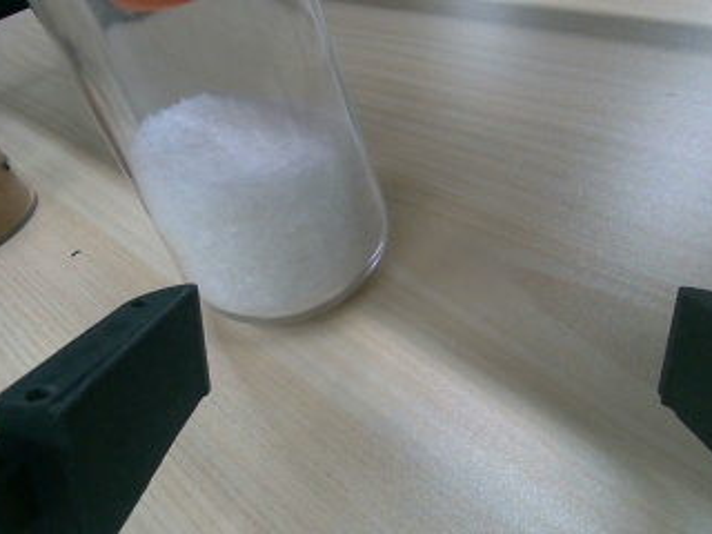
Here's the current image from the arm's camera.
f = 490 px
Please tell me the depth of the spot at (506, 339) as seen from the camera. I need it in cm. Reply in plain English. From the lens, the spot at (506, 339) is about 12.2 centimetres away.
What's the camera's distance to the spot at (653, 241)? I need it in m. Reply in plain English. The camera sees the spot at (653, 241) at a depth of 0.132 metres.
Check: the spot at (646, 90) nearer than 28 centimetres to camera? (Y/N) Y
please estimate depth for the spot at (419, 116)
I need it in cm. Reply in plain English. The camera is separated from the spot at (419, 116) by 19.6 centimetres.
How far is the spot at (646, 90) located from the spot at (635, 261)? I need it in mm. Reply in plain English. The real-world distance between the spot at (646, 90) and the spot at (635, 261) is approximately 90 millimetres.
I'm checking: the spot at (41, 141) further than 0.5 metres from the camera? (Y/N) N
